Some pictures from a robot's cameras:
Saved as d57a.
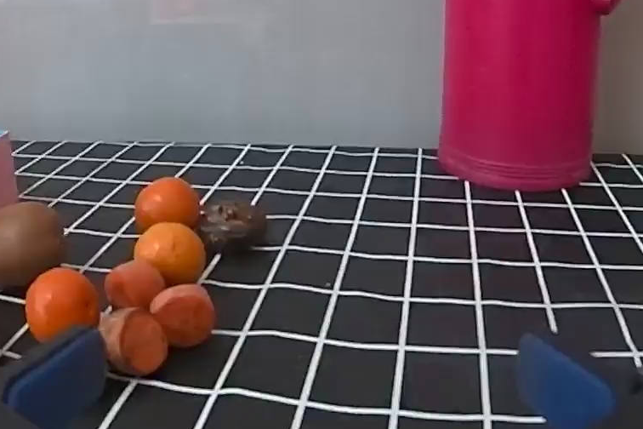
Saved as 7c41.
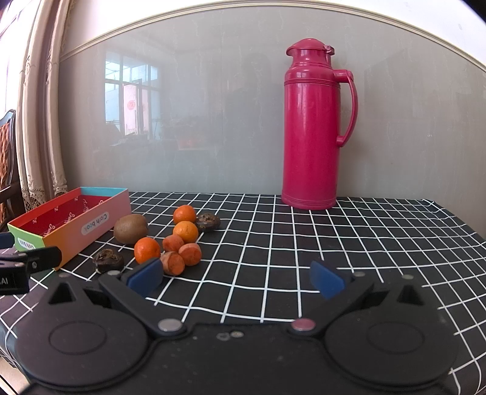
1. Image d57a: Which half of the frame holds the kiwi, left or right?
Left
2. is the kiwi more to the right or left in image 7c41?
Left
